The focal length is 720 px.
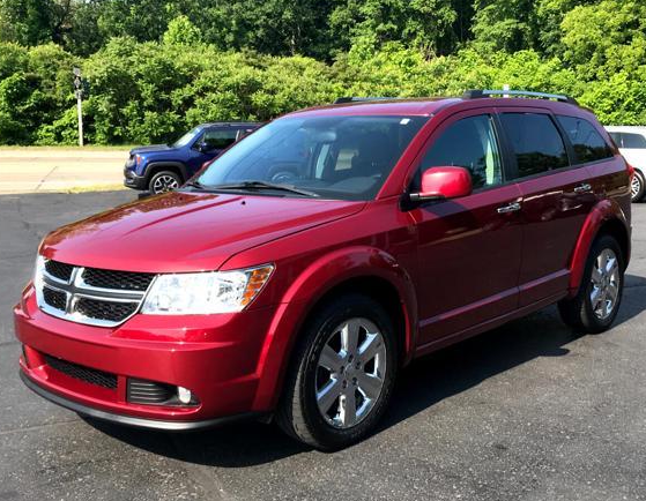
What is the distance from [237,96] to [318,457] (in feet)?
92.4

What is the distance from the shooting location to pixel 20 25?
4855cm

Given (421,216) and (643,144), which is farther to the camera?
(643,144)

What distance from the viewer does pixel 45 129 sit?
97.0 feet

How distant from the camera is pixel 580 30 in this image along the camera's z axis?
116 feet

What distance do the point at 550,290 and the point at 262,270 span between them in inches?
103

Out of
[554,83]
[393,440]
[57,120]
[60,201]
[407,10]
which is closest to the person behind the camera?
[393,440]

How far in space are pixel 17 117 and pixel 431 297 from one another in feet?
96.2

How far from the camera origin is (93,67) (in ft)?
95.7

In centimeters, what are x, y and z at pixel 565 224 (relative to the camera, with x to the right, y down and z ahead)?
(171, -18, 505)

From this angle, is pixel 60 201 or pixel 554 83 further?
pixel 554 83

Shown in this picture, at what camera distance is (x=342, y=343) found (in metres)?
3.53

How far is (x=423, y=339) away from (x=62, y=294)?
75.0 inches

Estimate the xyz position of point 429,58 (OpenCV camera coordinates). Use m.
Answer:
(8.83, -15.99, 59.53)

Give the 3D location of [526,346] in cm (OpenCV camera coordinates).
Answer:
(151, 72, 533)

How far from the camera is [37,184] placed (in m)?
19.1

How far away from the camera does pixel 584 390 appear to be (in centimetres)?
442

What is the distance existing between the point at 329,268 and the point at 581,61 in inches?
1483

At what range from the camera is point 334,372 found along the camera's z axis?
3509mm

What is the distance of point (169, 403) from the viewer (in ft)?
10.3

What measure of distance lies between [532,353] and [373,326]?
1.99 meters

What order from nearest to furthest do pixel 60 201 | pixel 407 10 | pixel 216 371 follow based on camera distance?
pixel 216 371 → pixel 60 201 → pixel 407 10

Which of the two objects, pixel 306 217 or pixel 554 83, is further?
pixel 554 83
